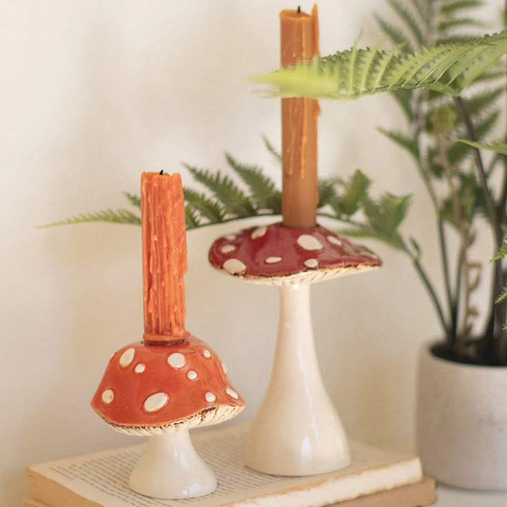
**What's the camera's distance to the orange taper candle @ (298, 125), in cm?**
80.1

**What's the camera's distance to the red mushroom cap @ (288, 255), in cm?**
77.8

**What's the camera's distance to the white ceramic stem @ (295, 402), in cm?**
81.2

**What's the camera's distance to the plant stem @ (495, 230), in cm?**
86.0

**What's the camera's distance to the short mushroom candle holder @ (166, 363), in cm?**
73.2

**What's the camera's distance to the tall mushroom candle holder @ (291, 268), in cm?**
77.0

